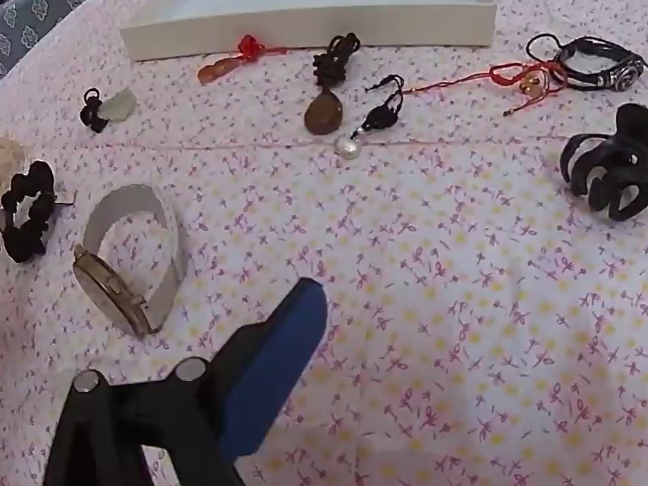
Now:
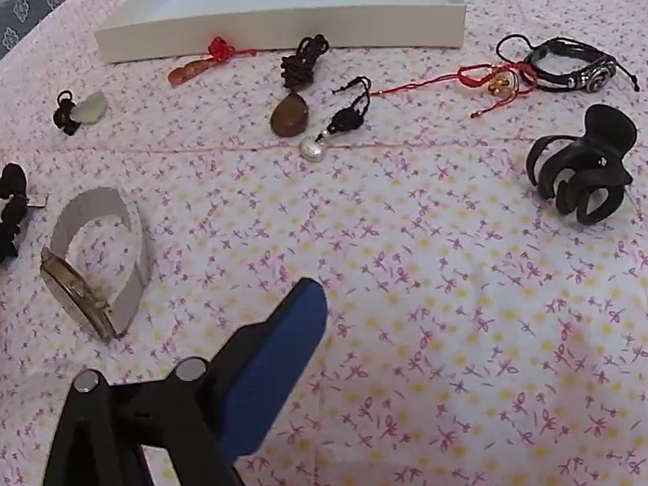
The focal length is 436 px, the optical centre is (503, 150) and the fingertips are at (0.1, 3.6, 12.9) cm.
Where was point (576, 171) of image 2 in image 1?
[608, 169]
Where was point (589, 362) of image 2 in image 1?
[621, 354]
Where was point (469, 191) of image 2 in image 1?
[504, 188]
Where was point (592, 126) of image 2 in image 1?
[623, 125]
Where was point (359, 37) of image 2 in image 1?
[389, 35]
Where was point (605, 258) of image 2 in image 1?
[636, 253]
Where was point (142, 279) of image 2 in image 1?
[178, 275]
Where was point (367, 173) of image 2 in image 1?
[403, 170]
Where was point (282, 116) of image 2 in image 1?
[316, 114]
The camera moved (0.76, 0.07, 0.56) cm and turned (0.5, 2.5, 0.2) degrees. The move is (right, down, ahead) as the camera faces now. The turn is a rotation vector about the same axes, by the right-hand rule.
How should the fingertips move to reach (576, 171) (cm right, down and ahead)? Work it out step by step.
Match in image 1: (608, 169)
Lens distortion: too large to triangulate
Depth ≈ 20.8 cm
Right of the camera = (x - centre x) × depth / focal length = (576 - 503) × 20.8 / 436 = 3.5 cm
Down from the camera = (y - centre y) × depth / focal length = (171 - 150) × 20.8 / 436 = 1.0 cm
From the fingertips = (right, down, depth) - fingertips = (3.5, 1.0, 20.8) - (0.1, 3.6, 12.9) = (3.4, -2.6, 7.9) cm
If I closed now, would that point be between the fingertips? no
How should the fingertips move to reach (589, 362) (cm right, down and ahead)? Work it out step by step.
Match in image 1: (621, 354)
Lens distortion: too large to triangulate
Depth ≈ 15.4 cm
Right of the camera ≈ 3.4 cm
Down from the camera ≈ 8.3 cm
From the fingertips = (right, down, depth) - fingertips = (3.4, 8.3, 15.4) - (0.1, 3.6, 12.9) = (3.3, 4.7, 2.5) cm
If I closed now, would that point be between the fingertips? no
